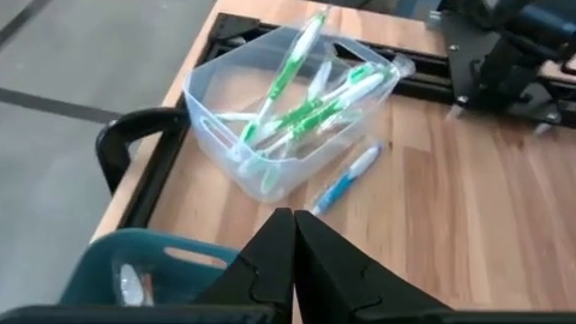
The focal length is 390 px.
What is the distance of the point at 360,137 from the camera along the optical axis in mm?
457

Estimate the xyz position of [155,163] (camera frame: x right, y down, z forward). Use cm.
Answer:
(-13.5, 0.2, 38.6)

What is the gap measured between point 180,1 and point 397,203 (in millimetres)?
2076

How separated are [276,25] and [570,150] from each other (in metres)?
0.40

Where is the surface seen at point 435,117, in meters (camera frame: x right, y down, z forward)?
(0.182, -0.056, 0.499)

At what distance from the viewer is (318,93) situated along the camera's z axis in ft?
1.39

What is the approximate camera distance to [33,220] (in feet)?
3.97

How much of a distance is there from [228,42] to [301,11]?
0.15 metres

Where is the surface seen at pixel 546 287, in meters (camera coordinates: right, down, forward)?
(0.238, 0.116, 0.374)

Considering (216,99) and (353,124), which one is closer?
(353,124)

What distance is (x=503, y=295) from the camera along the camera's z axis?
0.36 meters

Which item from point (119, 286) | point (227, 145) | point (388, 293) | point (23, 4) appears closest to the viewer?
point (388, 293)

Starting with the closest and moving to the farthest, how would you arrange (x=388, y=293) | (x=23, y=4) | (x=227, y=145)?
(x=388, y=293)
(x=227, y=145)
(x=23, y=4)

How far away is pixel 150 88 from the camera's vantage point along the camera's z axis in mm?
1673

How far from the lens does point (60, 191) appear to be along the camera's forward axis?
4.225 ft

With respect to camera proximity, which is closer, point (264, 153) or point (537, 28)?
point (264, 153)

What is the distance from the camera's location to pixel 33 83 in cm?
159.5

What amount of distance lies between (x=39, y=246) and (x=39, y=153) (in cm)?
39.8

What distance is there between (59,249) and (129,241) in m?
1.10

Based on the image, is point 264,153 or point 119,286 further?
point 264,153

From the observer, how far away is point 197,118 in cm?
37.3

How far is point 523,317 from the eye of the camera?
0.04m

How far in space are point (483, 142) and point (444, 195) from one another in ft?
0.35
